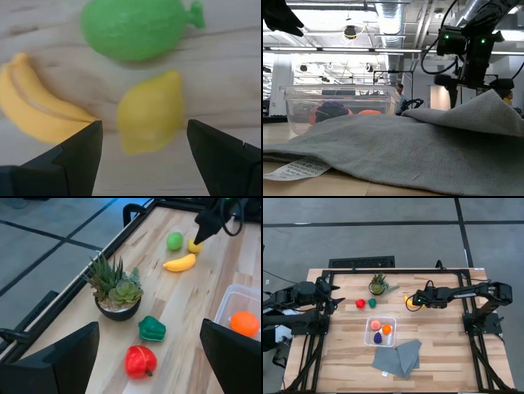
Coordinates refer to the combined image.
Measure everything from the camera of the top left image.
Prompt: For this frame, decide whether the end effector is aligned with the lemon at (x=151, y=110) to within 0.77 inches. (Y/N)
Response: Y

